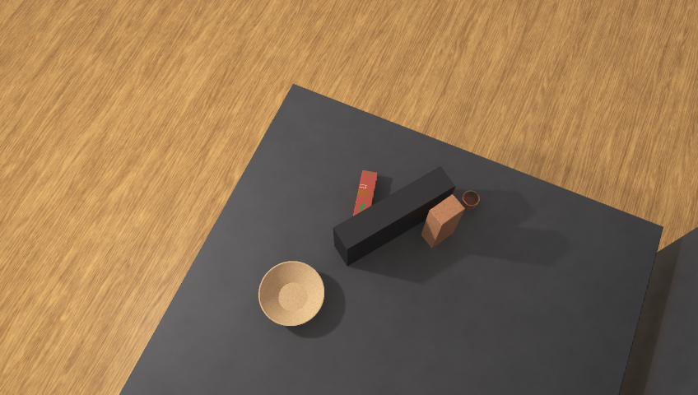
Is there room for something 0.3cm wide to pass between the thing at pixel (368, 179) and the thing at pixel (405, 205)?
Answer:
Yes.
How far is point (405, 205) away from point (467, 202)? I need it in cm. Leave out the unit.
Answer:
16.8
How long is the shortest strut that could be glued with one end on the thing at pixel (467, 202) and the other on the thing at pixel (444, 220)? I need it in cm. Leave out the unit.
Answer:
4.6
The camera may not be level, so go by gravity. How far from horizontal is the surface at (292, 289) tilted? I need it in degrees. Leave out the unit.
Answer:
0
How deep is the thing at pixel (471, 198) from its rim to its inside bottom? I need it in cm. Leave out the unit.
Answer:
2.4
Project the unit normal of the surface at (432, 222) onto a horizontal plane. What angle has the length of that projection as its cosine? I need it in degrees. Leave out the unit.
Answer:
0
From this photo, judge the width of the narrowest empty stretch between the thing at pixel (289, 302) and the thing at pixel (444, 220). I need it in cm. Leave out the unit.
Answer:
20.3
